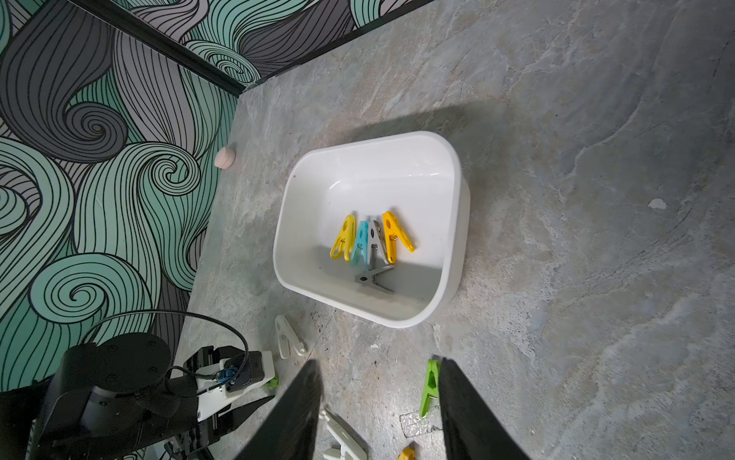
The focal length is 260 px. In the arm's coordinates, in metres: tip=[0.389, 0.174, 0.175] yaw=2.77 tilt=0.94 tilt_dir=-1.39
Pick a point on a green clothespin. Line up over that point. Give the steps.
Green clothespin: at (427, 393)
Spot straight below the gripper: (489, 338)
Error right in the picture ≈ -0.058 m
Error up in the picture ≈ -0.049 m
Picture right, in the arm's axes = (cos(yaw), sin(yaw)) = (cos(2.77), sin(2.77)) = (-0.932, 0.363)
Picture up, in the arm's axes = (-sin(yaw), cos(yaw)) = (-0.363, -0.932)
Move = error right × picture right + error up × picture up = -0.058 × (-0.932, 0.363) + (-0.049) × (-0.363, -0.932) = (0.072, 0.025) m
Goal = tip + move = (0.389, 0.174) + (0.072, 0.025) = (0.461, 0.199) m
Length of the move = √(0.072² + 0.025²) = 0.076 m
Lined up already (within 0.02 m)? 0.076 ≥ 0.02, so no
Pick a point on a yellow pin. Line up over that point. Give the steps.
Yellow pin: at (345, 238)
Spot straight below the gripper: (489, 338)
Error right in the picture ≈ -0.161 m
Error up in the picture ≈ 0.105 m
Picture right, in the arm's axes = (cos(yaw), sin(yaw)) = (cos(2.77), sin(2.77)) = (-0.932, 0.363)
Picture up, in the arm's axes = (-sin(yaw), cos(yaw)) = (-0.363, -0.932)
Move = error right × picture right + error up × picture up = -0.161 × (-0.932, 0.363) + 0.105 × (-0.363, -0.932) = (0.112, -0.156) m
Goal = tip + move = (0.389, 0.174) + (0.112, -0.156) = (0.501, 0.018) m
Length of the move = √(0.112² + (-0.156)²) = 0.192 m
Lined up already (within 0.02 m)? 0.192 ≥ 0.02, so no
